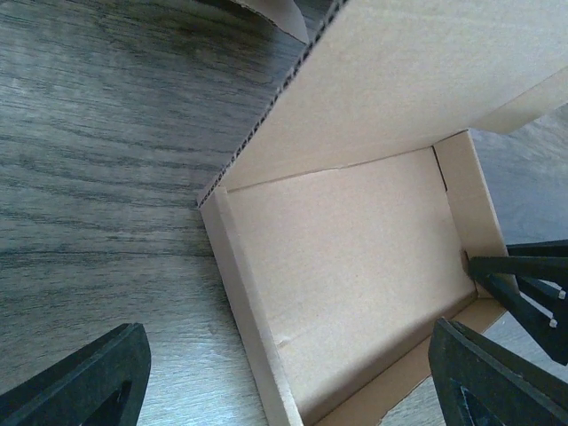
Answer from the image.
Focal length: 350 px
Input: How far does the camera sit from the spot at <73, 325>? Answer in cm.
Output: 13.5 cm
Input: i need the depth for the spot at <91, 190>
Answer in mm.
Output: 146 mm
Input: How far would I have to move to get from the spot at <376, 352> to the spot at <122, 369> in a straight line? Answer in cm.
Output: 16.3 cm
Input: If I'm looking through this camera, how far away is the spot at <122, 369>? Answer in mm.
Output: 80 mm
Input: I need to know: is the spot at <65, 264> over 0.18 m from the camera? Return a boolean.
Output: false
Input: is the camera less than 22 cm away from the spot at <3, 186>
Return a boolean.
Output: true
